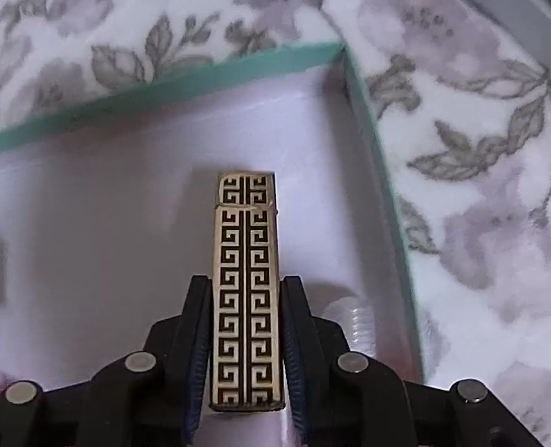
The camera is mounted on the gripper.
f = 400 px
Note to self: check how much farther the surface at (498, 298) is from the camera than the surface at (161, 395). 6.5 cm
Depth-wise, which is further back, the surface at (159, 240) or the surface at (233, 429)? the surface at (159, 240)
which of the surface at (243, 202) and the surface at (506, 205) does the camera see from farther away the surface at (506, 205)
